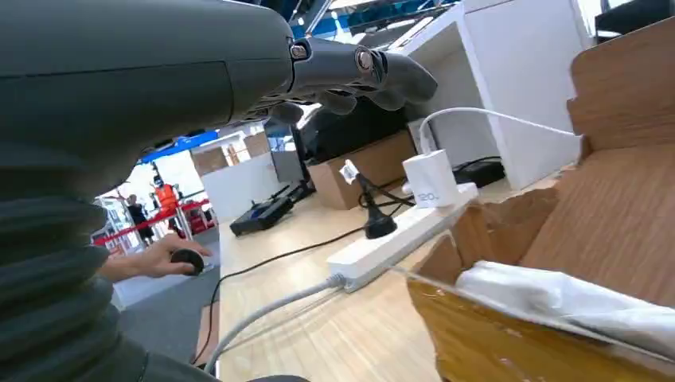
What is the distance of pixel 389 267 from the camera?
14.39 inches

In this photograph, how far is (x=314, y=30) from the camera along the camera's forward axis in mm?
4151

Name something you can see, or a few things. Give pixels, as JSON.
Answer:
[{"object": "white power strip", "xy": [398, 239]}, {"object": "box", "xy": [622, 198]}]
